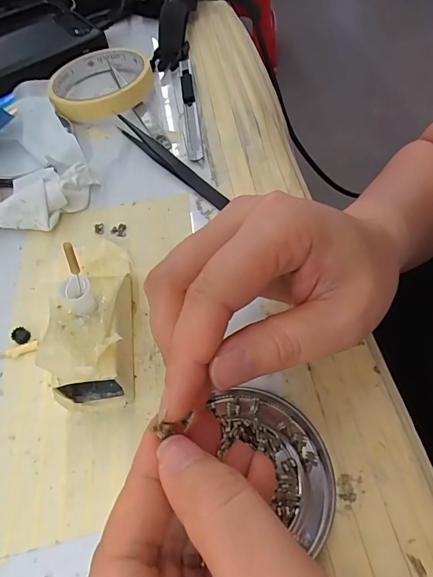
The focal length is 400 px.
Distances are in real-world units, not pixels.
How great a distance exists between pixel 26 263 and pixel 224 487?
8.17 inches

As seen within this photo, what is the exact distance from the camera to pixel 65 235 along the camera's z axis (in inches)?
10.44

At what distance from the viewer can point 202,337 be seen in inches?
5.09

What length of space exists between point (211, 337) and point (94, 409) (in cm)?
10.4

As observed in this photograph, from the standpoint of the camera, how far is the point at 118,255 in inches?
8.29

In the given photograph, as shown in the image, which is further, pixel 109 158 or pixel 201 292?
pixel 109 158

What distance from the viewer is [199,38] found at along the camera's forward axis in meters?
0.371

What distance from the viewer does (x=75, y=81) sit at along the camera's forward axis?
0.370 m

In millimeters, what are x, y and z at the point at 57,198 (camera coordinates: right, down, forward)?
(-105, -60, 266)

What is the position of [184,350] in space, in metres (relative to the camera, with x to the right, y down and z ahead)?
(-0.010, 0.020, 0.130)

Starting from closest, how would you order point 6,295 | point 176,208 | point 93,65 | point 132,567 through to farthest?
point 132,567 → point 6,295 → point 176,208 → point 93,65

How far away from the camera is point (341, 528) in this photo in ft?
0.549

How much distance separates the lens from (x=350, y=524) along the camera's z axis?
0.168 meters

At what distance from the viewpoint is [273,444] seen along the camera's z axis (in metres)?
0.183

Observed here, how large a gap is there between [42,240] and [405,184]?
246 mm

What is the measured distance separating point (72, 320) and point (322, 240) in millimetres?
123

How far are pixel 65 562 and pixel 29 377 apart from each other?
0.088 metres

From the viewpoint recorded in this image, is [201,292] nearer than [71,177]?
Yes

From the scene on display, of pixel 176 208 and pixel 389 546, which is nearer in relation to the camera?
pixel 389 546

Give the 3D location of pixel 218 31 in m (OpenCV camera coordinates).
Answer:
(0.002, -0.246, 0.386)

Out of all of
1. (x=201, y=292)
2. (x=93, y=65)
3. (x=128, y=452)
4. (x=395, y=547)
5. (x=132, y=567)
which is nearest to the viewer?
(x=132, y=567)

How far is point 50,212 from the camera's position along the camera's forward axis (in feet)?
0.881

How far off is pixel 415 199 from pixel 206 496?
0.750ft
